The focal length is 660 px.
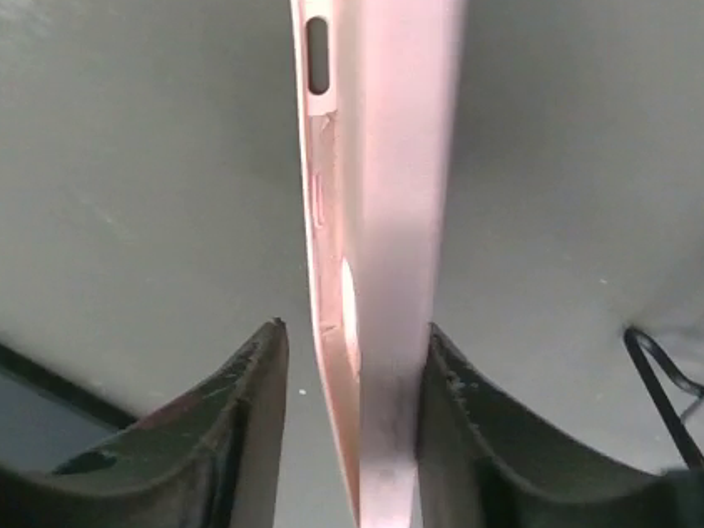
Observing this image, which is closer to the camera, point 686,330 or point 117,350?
point 117,350

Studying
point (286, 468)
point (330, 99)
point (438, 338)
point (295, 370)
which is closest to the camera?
point (438, 338)

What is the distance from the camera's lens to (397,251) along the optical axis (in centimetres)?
10.1

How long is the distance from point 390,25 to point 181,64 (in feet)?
0.285

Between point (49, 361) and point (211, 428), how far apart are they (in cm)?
14.3

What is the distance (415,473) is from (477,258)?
0.274ft

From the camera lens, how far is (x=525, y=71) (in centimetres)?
16.4

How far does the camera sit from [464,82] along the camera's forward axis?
164 mm

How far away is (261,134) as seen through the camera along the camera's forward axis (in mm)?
167

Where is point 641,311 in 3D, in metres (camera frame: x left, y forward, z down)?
(-0.102, 0.229, 0.017)

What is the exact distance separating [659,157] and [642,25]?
0.140ft

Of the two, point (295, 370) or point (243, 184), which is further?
point (295, 370)

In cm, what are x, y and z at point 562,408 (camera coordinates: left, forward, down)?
(-8.4, 26.1, 5.8)

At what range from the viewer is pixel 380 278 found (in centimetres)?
10.4

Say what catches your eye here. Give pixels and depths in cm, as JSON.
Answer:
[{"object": "pink phone case", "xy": [383, 92], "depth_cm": 8.5}]

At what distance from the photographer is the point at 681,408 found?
0.891 feet

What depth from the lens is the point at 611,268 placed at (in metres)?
0.213

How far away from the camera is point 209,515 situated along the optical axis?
7.4 centimetres
